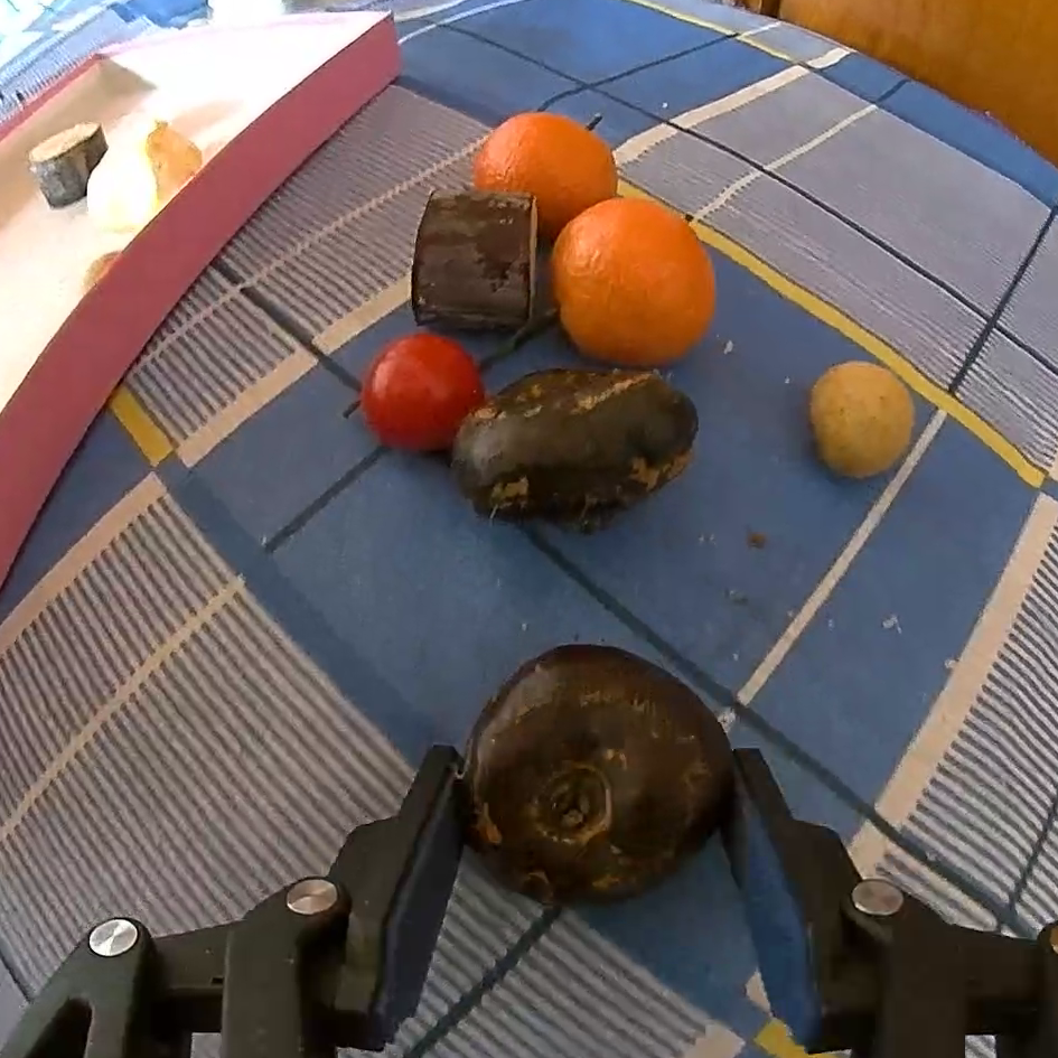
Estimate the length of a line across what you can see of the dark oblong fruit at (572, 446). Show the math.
Actual span ≈ 4.3 cm
Opposite edges: (454, 441), (690, 451)
Apparent span = √((690 − 454)² + (451 − 441)²) = 236 px
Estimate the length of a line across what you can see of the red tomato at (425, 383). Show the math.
Actual span ≈ 2.7 cm
Opposite edges: (384, 444), (455, 341)
Apparent span = √((455 − 384)² + (444 − 341)²) = 125 px
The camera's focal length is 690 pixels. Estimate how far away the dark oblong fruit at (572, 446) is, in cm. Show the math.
Depth = focal length × actual span / apparent span = 690 × 4.3 / 236 = 12.6 cm
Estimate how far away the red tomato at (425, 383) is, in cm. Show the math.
Depth = focal length × actual span / apparent span = 690 × 2.7 / 125 = 14.9 cm
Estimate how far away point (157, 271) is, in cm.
14.7
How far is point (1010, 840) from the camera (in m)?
0.126
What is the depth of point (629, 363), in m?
0.158
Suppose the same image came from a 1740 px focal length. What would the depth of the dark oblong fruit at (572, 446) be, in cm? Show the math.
Depth = focal length × actual span / apparent span = 1740 × 4.3 / 236 = 31.7 cm
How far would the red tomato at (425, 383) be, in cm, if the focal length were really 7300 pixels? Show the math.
Depth = focal length × actual span / apparent span = 7300 × 2.7 / 125 = 157.7 cm
